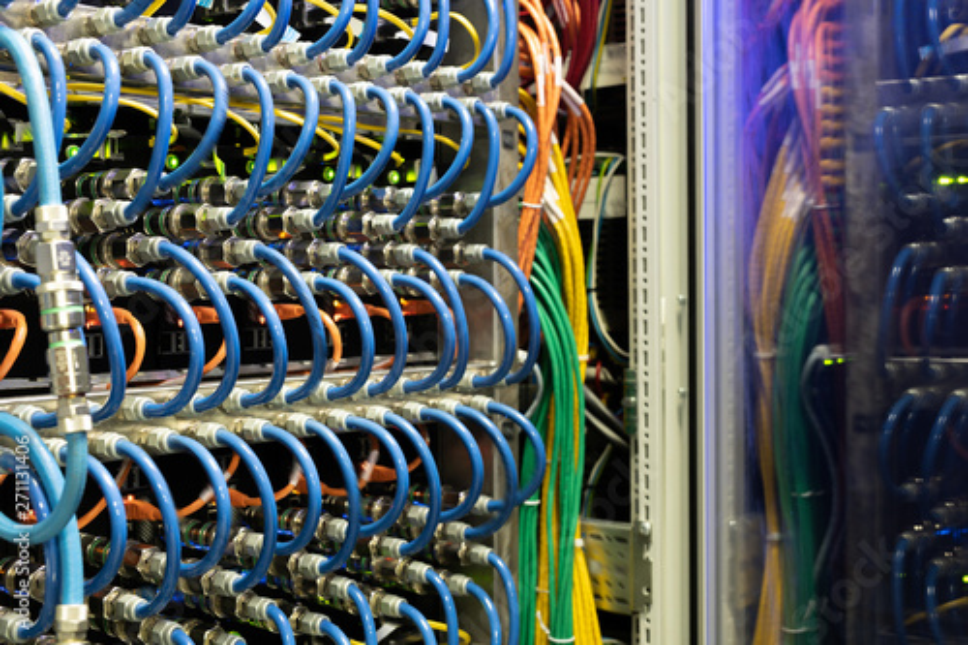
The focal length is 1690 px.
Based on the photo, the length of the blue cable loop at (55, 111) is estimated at 0.13 m.
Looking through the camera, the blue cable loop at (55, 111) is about 1.27 m away.
